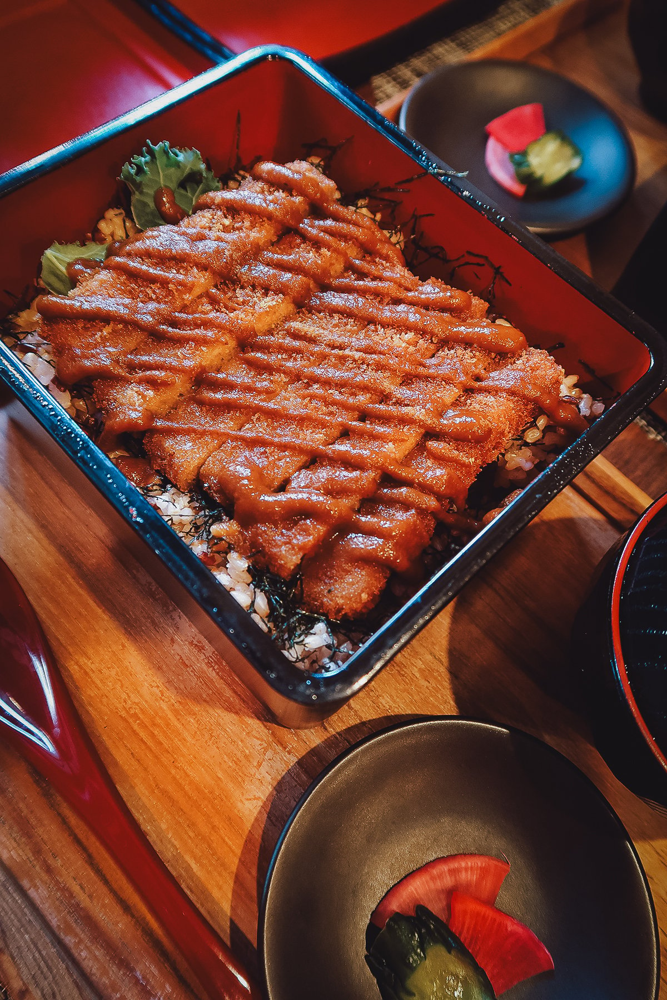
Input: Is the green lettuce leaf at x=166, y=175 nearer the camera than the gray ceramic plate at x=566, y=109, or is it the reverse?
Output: the green lettuce leaf
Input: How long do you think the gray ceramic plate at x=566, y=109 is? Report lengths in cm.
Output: 9.9cm
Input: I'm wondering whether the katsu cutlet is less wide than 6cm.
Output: nope
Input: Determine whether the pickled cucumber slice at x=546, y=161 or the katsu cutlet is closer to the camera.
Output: the katsu cutlet
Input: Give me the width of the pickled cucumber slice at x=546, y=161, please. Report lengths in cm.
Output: 2.0cm
